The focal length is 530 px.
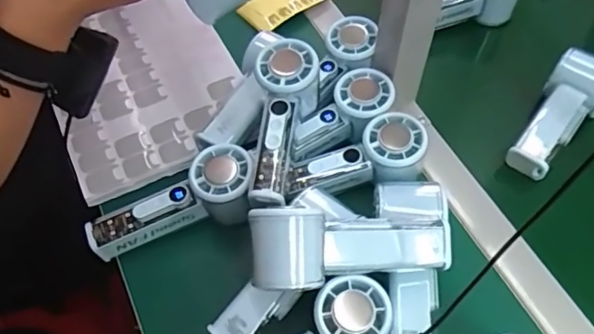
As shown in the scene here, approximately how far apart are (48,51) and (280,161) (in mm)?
195

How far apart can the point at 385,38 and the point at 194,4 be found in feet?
0.654

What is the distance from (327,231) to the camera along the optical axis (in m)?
0.400

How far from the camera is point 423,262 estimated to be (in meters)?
0.409

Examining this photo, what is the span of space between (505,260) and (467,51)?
33.4 cm

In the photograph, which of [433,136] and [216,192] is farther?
[433,136]

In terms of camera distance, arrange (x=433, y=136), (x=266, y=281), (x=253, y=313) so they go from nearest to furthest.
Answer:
(x=266, y=281), (x=253, y=313), (x=433, y=136)

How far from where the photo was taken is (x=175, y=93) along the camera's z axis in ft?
1.897

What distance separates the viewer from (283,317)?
437 mm

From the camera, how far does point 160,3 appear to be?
0.642m

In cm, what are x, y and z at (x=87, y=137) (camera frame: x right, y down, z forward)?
(-21.5, -3.0, 54.7)

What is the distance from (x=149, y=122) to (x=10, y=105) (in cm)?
17.5

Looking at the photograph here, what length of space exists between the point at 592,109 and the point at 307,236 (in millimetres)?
347

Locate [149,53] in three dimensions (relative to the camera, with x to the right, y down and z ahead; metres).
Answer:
(-0.169, -0.130, 0.611)

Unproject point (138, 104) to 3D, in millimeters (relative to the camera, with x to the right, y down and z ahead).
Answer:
(-169, -67, 567)

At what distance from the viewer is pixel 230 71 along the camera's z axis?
1.923 feet

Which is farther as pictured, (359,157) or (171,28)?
(171,28)

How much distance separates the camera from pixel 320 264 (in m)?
0.396

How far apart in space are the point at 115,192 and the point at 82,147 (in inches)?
2.62

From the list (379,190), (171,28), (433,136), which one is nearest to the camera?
(379,190)

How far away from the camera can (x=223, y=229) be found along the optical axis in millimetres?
501

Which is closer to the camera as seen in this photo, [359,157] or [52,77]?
[52,77]

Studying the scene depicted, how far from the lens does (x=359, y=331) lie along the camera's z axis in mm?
386
